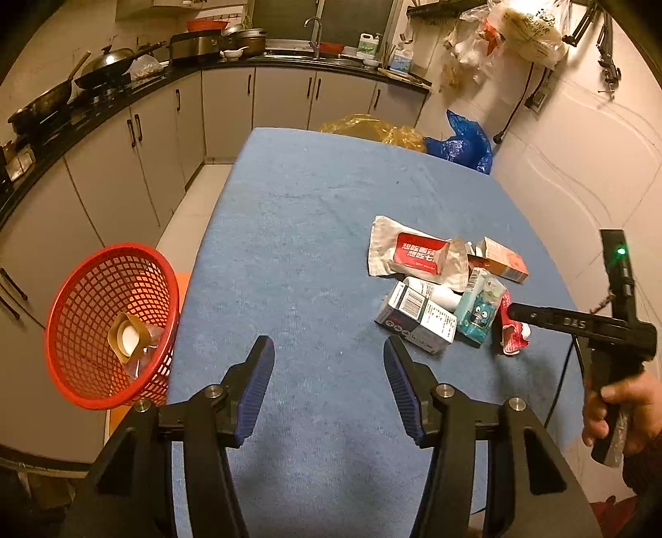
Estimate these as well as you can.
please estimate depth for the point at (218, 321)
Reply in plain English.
It's about 22.5 cm away.
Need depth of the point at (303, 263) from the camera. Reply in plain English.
Roughly 28.8 cm.
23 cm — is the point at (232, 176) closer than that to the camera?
No
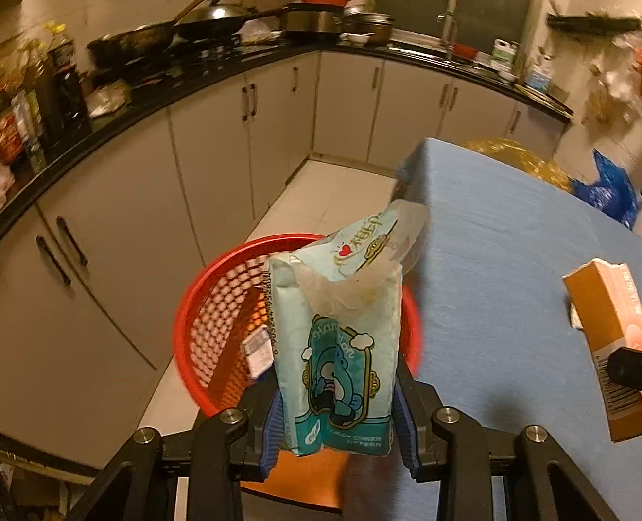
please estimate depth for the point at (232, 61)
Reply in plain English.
It's about 79.9 cm away.
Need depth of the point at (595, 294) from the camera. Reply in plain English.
Roughly 10.8 cm.
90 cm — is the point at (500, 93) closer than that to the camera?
No
